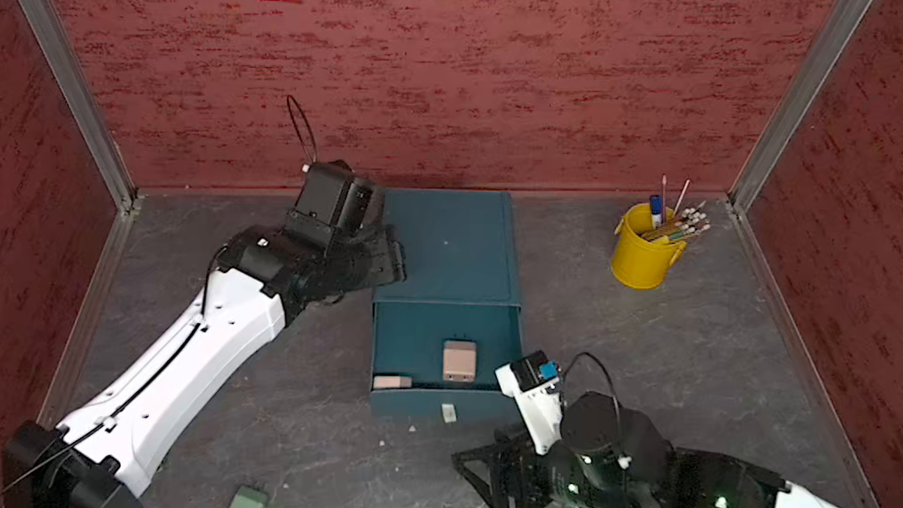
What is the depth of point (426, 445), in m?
0.940
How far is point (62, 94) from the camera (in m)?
1.056
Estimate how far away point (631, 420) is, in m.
0.519
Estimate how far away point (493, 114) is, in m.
1.133
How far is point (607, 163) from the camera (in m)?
1.221
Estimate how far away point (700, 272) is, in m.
1.124
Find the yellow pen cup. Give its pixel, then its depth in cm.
(640, 262), 105.9 cm
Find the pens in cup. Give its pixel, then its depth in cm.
(681, 220), 96.8 cm
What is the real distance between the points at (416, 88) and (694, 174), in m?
0.573
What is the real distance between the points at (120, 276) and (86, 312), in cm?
8.3
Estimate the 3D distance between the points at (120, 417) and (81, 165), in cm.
81.9
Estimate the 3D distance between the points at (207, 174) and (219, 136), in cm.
10.3
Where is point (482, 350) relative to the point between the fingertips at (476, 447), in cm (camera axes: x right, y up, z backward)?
2.1, 8.9, -12.3
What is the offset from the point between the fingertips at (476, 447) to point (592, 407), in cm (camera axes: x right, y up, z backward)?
8.1, 8.3, 16.4
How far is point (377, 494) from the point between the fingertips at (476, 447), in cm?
23.0
